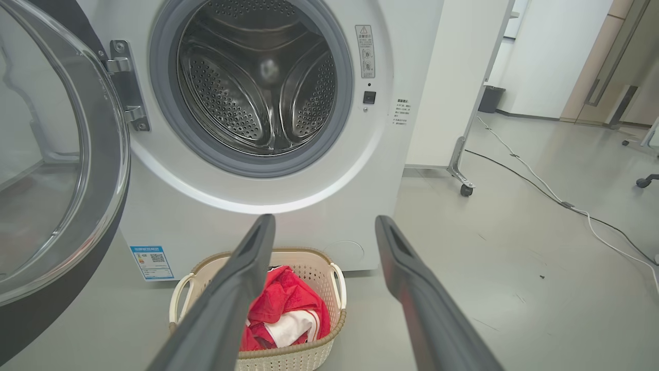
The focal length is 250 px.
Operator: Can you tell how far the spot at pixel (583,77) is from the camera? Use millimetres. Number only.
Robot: 2987
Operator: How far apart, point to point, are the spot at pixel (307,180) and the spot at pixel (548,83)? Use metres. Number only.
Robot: 3.974
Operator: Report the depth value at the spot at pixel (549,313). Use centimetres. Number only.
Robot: 65.9
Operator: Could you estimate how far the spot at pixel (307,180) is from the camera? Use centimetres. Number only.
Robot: 52.4
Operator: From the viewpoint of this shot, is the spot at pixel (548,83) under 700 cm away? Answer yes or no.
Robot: yes
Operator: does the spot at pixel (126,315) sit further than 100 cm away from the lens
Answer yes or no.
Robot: no
